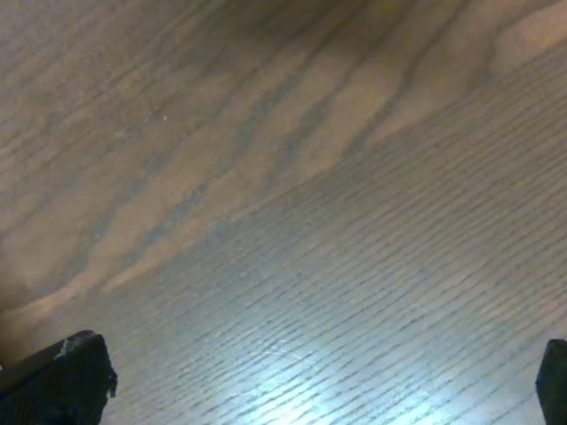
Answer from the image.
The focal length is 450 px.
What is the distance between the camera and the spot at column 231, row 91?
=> 0.217 m
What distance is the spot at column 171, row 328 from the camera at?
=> 0.234 m
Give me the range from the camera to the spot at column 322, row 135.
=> 0.214 m
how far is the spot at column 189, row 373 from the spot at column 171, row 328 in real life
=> 0.026 m
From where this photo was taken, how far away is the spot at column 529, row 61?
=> 0.198 m
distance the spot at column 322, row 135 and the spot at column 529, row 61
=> 0.102 m
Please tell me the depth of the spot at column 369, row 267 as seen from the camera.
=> 0.218 m
